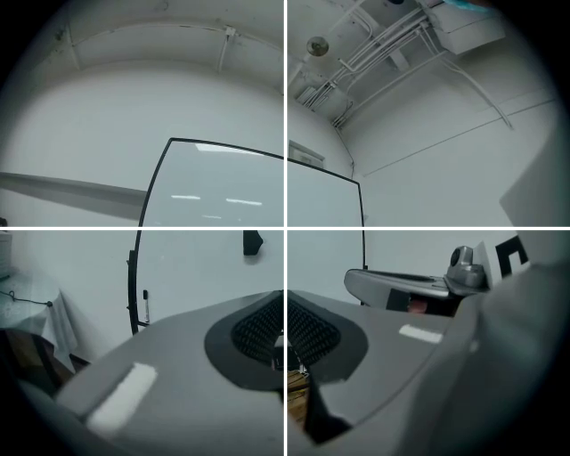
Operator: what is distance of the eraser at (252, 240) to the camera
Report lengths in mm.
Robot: Looks like 523 mm.
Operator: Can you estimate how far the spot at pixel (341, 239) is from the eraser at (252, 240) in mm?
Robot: Roughly 503 mm.
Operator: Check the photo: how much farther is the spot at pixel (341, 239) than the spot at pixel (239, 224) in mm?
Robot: Around 182 mm deeper.
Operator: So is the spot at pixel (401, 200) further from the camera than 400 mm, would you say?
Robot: Yep.
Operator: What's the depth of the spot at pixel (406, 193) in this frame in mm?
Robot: 1016 mm or so.
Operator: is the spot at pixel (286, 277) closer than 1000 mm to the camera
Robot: Yep.
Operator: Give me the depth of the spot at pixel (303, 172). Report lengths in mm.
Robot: Its depth is about 729 mm.
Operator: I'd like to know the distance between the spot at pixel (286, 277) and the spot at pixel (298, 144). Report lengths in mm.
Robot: 1218 mm or so.
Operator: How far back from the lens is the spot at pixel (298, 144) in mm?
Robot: About 1205 mm from the camera.
